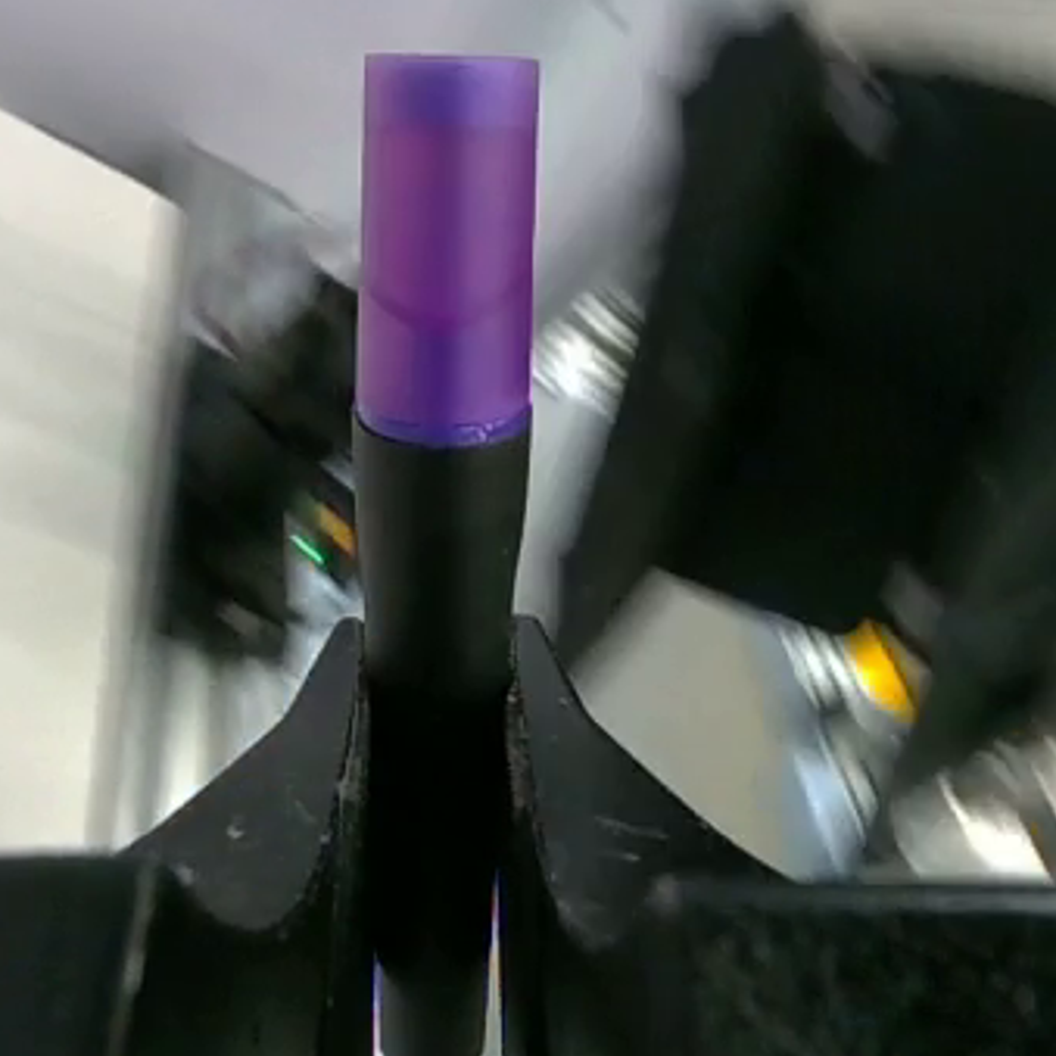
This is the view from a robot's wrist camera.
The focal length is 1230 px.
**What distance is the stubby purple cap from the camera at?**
9.6 cm

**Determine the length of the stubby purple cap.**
3.1 cm

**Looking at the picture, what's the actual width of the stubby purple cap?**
1.4 cm

